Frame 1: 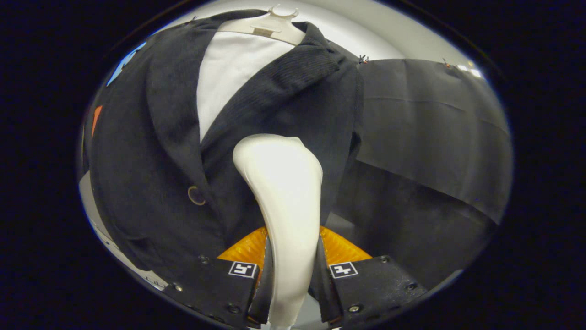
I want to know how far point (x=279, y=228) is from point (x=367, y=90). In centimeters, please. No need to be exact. 79
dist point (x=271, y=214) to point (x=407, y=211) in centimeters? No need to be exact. 67
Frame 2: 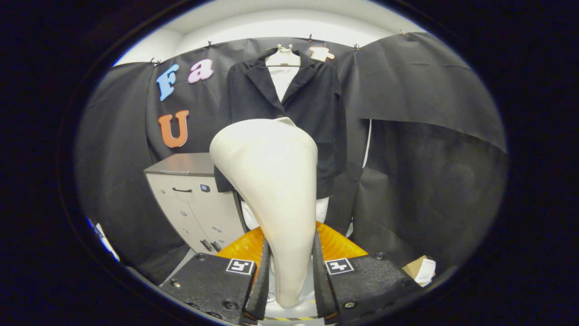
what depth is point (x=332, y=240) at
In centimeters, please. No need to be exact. 10
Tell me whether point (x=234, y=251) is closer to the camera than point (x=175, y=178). Yes.
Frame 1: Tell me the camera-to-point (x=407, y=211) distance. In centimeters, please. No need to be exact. 49
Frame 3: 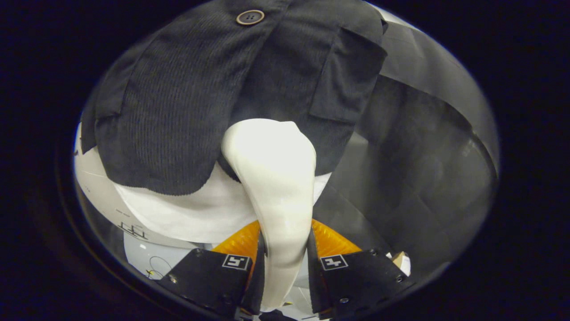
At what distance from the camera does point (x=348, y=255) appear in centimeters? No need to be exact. 7
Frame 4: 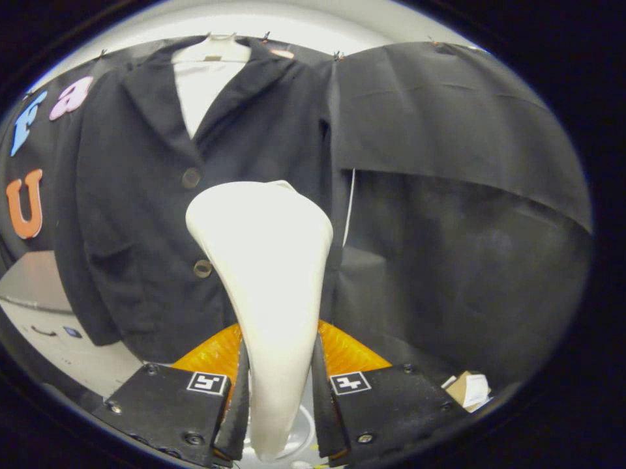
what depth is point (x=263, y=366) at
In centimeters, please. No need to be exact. 9
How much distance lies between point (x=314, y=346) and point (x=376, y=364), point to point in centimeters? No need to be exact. 4
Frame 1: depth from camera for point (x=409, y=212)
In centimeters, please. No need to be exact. 48
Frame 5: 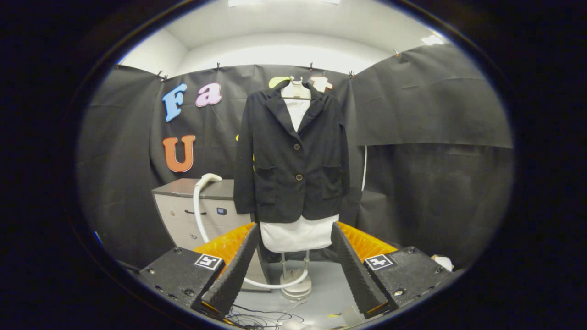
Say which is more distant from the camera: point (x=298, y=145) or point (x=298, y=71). point (x=298, y=71)
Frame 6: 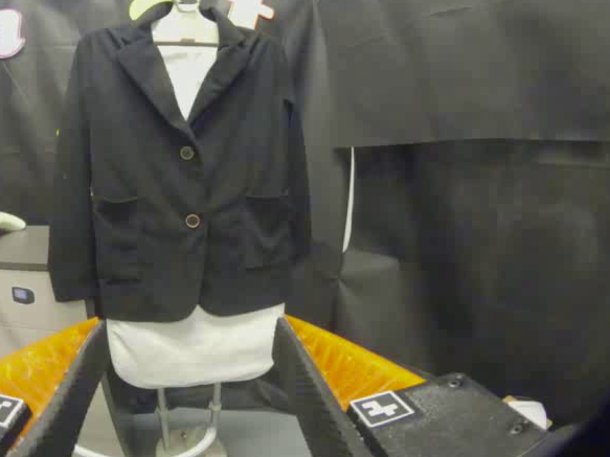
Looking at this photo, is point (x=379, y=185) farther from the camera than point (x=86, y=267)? Yes.
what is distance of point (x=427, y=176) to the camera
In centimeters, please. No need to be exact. 101
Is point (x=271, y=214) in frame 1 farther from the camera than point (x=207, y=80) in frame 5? No.
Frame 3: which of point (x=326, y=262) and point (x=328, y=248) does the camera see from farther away point (x=328, y=248)
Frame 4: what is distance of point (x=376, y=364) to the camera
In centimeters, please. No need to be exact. 8
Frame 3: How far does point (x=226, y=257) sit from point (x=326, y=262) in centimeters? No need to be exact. 6
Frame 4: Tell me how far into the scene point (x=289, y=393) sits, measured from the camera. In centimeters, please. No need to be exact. 8
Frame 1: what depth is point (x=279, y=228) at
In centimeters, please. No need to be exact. 10
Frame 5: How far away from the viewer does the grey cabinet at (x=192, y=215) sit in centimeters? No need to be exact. 50
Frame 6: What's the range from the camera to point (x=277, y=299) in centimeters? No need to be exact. 66
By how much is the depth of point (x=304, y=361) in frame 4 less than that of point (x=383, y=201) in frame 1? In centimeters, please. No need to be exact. 50
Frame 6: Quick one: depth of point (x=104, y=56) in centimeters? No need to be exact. 46
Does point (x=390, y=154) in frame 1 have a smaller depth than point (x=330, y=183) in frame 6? Yes.
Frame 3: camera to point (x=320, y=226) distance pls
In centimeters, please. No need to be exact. 12
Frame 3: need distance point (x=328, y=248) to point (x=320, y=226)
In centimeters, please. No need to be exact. 3
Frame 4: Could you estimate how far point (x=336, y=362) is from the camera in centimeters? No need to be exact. 9
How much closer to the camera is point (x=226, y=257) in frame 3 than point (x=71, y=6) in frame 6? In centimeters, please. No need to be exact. 59
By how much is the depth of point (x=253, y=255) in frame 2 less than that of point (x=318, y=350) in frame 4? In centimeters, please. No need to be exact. 2
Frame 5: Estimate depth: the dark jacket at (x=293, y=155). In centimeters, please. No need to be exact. 55
